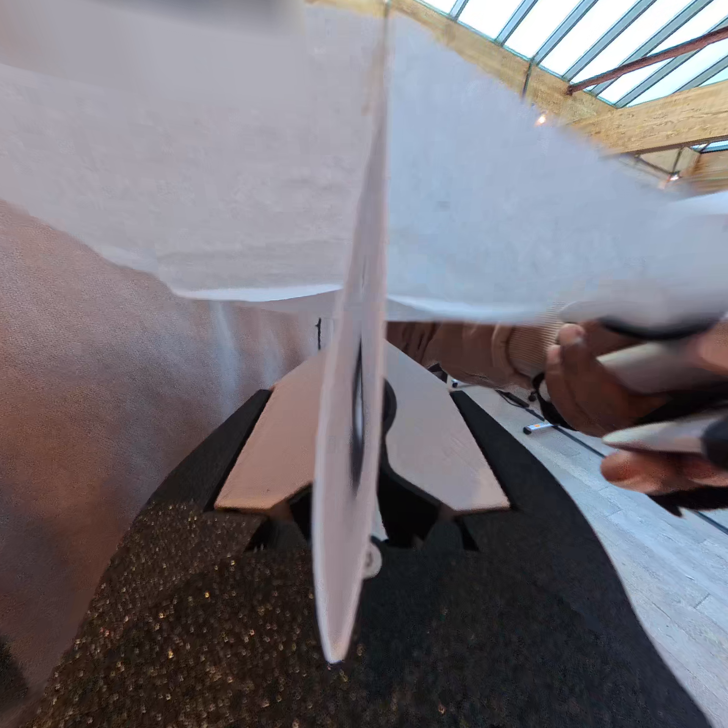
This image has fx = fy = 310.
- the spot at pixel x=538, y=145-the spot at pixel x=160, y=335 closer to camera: spot at pixel x=538, y=145
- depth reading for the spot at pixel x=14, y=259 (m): 0.106
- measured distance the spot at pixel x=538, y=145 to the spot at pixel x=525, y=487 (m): 0.067
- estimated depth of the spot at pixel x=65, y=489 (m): 0.120
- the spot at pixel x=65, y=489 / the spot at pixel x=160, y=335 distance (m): 0.069
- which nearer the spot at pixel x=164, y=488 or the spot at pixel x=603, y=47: spot at pixel x=164, y=488
